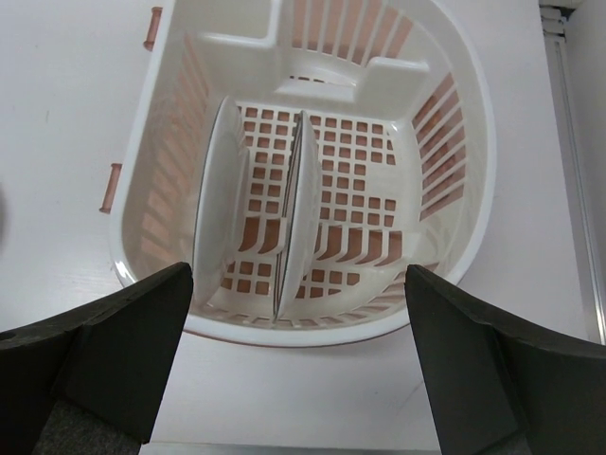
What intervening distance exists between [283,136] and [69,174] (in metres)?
0.277

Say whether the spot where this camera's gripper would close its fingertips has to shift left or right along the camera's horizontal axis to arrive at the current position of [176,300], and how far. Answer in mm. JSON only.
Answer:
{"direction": "left", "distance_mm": 43}

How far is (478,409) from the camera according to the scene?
0.083m

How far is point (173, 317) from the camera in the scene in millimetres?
131

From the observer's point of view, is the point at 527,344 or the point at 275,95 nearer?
the point at 527,344

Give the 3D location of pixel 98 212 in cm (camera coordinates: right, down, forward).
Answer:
(-26.5, -1.5, 45.8)

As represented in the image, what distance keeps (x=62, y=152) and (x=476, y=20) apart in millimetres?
652

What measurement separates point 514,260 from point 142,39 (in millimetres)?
607

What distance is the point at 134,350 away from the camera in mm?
103

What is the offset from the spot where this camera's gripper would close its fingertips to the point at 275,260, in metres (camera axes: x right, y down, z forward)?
(-0.038, 0.024, 0.304)

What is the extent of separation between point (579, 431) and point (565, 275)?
53.5cm

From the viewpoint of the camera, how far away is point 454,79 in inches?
15.72

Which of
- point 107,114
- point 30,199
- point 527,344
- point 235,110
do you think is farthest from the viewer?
point 107,114

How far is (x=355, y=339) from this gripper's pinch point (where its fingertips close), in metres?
0.160

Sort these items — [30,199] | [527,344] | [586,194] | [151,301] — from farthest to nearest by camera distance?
[586,194]
[30,199]
[151,301]
[527,344]

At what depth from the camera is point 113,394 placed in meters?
0.092

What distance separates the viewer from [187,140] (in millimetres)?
424

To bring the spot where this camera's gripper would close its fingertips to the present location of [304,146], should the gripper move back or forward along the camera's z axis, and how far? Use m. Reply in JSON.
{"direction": "forward", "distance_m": 0.134}

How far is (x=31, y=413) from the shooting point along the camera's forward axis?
66 mm

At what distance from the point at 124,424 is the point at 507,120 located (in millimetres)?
611

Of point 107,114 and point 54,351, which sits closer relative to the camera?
point 54,351

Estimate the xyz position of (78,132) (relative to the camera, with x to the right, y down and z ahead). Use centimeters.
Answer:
(-30.7, -12.2, 48.3)

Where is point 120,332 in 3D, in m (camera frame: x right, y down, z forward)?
(-0.049, 0.028, 0.096)

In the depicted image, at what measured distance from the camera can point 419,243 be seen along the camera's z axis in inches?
16.78

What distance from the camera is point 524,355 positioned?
6.5 cm

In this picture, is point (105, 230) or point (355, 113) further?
point (355, 113)

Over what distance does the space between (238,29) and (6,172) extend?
13.37 inches
